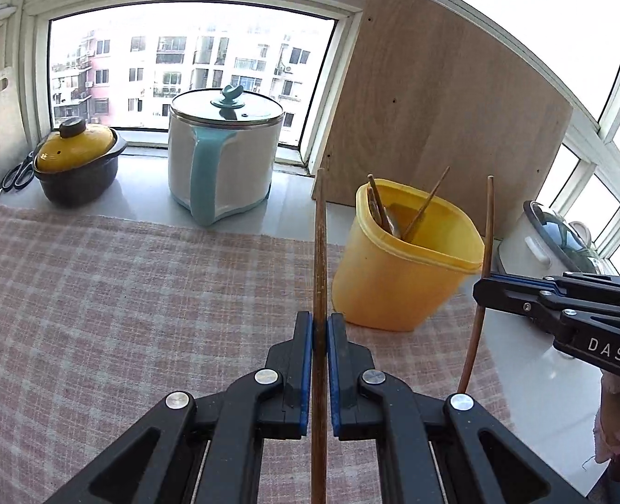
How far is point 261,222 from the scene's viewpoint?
42.3cm

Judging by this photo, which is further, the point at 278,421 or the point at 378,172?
the point at 378,172

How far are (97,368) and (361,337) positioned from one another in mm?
293

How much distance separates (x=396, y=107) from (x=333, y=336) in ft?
1.41

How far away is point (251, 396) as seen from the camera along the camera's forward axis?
0.228 feet

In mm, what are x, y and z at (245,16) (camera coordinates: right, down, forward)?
(-119, -417, 371)

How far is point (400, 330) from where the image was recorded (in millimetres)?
335

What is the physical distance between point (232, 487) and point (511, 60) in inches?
25.43

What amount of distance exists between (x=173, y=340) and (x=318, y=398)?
204 millimetres

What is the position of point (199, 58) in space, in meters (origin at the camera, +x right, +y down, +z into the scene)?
(-0.211, -0.364, 0.418)

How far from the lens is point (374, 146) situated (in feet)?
1.48

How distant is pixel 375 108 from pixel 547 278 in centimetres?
37.3

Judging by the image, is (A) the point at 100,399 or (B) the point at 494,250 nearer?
(A) the point at 100,399

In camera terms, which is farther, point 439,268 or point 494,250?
point 494,250

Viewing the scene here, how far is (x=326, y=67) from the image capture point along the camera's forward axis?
43.7 centimetres

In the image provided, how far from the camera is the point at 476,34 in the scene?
1.057ft

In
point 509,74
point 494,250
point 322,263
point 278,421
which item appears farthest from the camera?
point 494,250

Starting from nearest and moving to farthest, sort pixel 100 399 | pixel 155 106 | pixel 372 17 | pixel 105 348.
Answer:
pixel 100 399 < pixel 105 348 < pixel 372 17 < pixel 155 106

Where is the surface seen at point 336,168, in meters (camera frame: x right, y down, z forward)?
(0.044, -0.142, 0.469)

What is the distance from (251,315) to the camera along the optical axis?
0.30m

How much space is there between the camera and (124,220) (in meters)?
0.35

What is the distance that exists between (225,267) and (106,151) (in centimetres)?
27.1

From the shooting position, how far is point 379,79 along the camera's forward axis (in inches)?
14.99
